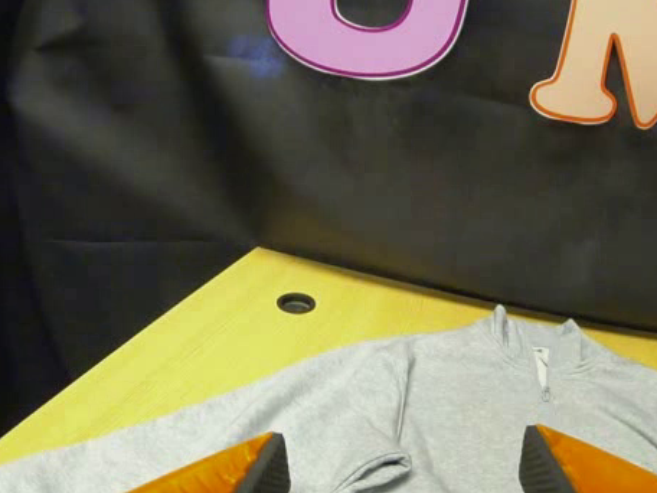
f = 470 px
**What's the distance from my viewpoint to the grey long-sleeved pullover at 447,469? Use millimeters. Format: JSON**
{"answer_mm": 361}

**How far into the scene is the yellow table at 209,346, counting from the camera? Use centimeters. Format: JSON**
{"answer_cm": 52}

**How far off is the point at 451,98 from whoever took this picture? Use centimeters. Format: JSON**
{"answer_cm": 52}

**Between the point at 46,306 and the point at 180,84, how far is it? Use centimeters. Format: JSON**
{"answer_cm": 49}

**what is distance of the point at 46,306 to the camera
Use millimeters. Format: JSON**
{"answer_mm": 720}

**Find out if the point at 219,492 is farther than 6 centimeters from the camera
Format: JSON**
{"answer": true}

